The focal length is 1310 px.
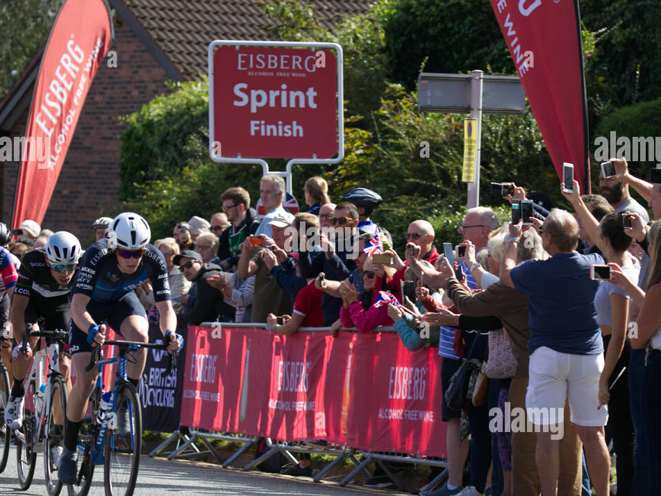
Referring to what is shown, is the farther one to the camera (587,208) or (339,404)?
(339,404)

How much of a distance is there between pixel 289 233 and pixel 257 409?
5.66 feet

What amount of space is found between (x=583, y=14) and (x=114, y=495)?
14448 mm

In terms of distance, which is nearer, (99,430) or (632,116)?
(99,430)

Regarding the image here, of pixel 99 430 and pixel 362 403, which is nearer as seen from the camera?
pixel 99 430

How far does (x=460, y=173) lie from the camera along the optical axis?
17.9 m

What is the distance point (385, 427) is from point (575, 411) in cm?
265

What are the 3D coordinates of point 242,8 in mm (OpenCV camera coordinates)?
(-2246, -6113, 33670)

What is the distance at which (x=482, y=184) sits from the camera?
59.3 ft

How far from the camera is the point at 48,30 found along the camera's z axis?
148 ft

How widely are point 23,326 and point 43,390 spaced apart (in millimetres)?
769

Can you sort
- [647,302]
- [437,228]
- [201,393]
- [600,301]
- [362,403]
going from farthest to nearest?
1. [437,228]
2. [201,393]
3. [362,403]
4. [600,301]
5. [647,302]

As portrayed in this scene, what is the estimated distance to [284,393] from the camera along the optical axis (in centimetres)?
1229

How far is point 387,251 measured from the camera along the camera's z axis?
426 inches

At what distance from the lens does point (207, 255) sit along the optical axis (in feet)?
46.7

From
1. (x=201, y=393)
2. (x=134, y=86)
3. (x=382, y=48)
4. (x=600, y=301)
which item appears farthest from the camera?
(x=134, y=86)

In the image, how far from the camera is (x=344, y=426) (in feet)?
37.8

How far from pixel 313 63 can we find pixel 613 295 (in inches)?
311

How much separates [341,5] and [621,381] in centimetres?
2703

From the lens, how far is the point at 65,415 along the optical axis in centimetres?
950

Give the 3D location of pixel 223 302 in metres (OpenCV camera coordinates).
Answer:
(-1.14, 0.58, 13.90)

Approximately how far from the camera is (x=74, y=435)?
9.36 metres

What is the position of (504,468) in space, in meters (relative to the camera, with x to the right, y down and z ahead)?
(1.28, 1.62, 9.62)
